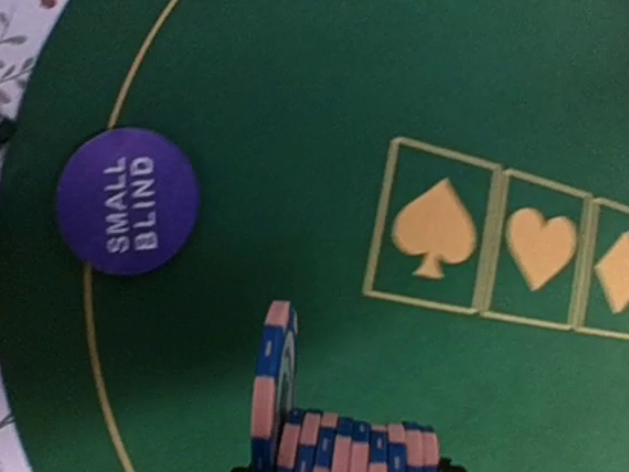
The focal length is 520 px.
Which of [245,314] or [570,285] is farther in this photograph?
[570,285]

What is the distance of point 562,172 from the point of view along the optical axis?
190 mm

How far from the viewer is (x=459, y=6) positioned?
186 mm

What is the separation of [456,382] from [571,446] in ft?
0.22

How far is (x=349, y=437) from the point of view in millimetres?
90

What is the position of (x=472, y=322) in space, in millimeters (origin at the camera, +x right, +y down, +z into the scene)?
(57, 31, 180)

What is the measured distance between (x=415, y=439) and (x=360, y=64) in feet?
0.43

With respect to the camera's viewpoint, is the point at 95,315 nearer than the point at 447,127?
Yes

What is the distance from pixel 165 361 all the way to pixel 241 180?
0.210 ft

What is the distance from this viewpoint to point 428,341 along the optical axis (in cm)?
17.6

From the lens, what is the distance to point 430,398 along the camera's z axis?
0.576 feet

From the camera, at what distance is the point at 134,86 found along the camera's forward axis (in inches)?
6.43

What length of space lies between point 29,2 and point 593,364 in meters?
0.26

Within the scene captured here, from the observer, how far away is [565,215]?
0.19m

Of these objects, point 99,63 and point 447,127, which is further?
point 447,127

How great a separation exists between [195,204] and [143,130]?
3.0 centimetres

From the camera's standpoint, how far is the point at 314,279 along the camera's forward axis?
17.1 centimetres

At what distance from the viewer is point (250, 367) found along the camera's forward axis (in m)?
0.17

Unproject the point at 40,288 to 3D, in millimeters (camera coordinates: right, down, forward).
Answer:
(-90, 17, 155)

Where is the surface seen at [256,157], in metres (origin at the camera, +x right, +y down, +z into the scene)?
(-0.019, -0.026, 0.169)

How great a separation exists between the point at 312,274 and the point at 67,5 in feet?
0.43
